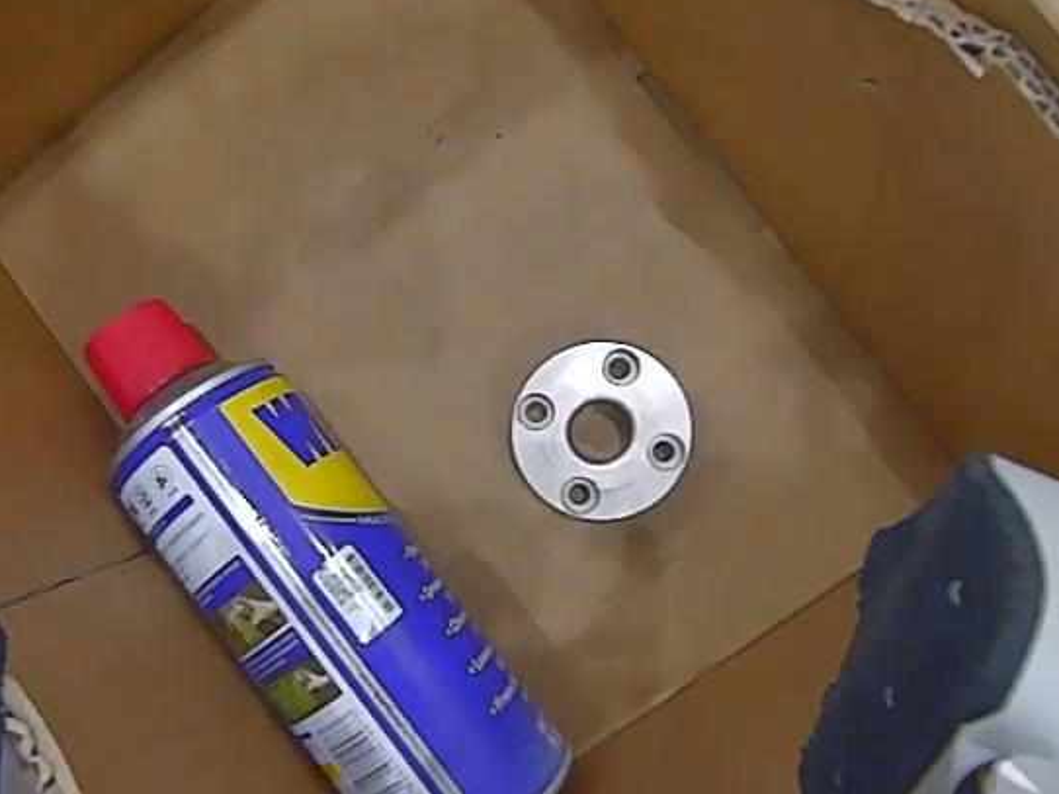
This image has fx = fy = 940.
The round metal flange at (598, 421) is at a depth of 30 centimeters.
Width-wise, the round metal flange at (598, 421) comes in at 6 centimeters.
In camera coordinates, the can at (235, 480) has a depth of 27 centimeters.
